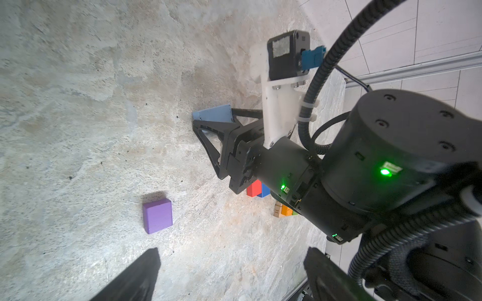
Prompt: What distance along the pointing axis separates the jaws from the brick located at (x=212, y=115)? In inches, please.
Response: 6.9 inches

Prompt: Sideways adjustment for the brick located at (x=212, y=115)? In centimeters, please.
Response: 2.5 centimeters left

